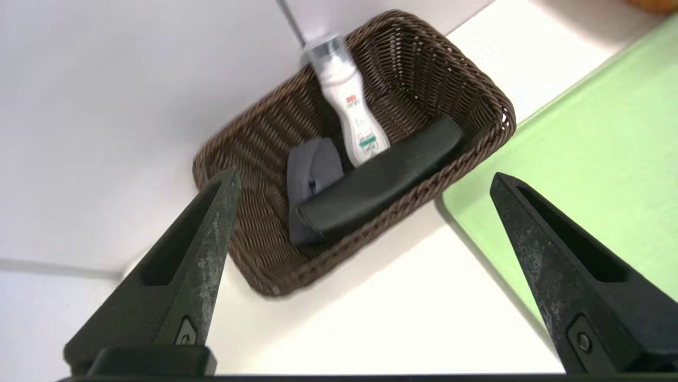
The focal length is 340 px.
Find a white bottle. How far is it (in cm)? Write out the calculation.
Position in the image: (352, 109)
Opposite edges: (331, 105), (363, 91)
Apparent size = √((363 - 331)² + (105 - 91)²) = 35 px
Physical size ≈ 3.7 cm
Distance = focal length × physical size / apparent size = 340 × 3.7 / 35 = 35.9 cm
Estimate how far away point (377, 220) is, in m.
0.305
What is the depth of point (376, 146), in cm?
37.5
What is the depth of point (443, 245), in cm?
38.2
